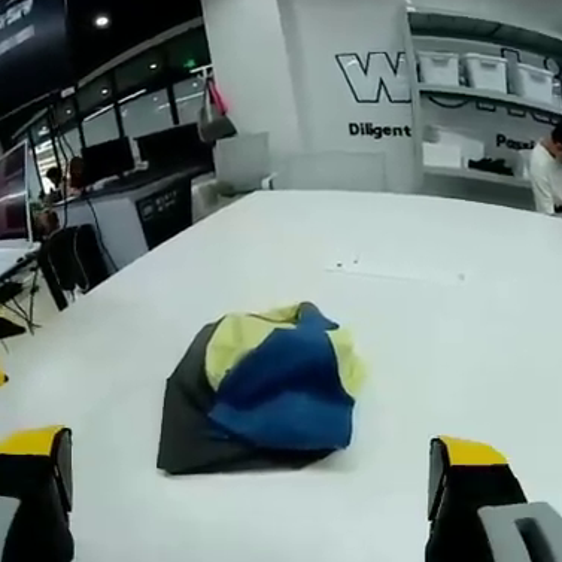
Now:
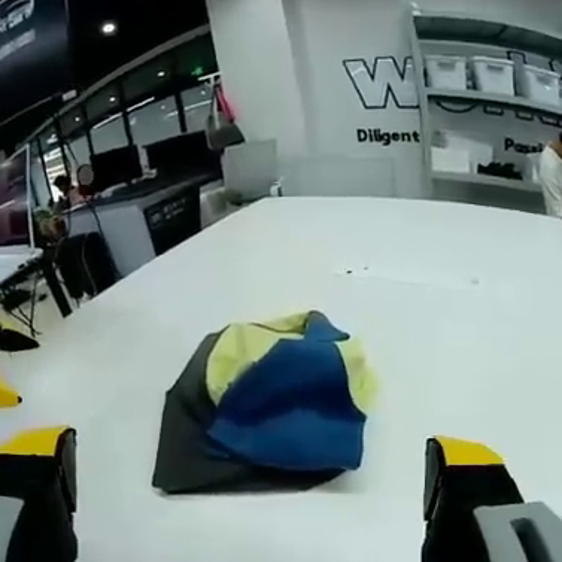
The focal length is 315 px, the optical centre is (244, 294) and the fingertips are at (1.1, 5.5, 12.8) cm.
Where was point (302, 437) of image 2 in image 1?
[296, 419]
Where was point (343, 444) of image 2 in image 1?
[334, 426]
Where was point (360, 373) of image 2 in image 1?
[349, 360]
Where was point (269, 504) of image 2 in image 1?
[266, 483]
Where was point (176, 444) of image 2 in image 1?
[178, 428]
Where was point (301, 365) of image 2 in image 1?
[295, 353]
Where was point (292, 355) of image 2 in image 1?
[287, 344]
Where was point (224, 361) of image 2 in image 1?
[222, 349]
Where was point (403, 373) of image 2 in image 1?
[390, 361]
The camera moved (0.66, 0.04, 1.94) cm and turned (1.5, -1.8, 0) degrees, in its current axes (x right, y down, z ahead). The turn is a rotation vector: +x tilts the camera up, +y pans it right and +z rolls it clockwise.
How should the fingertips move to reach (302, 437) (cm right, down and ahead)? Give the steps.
In image 1: (296, 419)
Lens distortion: too large to triangulate
Depth ≈ 22.5 cm
Right of the camera ≈ 4.6 cm
Down from the camera ≈ 11.2 cm
Offset = (right, down, depth) − fingertips = (4.6, 11.2, 22.5) − (1.1, 5.5, 12.8) = (3.5, 5.7, 9.7) cm
Between the fingers? no
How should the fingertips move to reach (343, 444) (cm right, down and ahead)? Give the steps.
In image 1: (334, 426)
Lens distortion: too large to triangulate
Depth ≈ 21.6 cm
Right of the camera ≈ 7.7 cm
Down from the camera ≈ 11.7 cm
Offset = (right, down, depth) − fingertips = (7.7, 11.7, 21.6) − (1.1, 5.5, 12.8) = (6.6, 6.2, 8.8) cm
Between the fingers? no
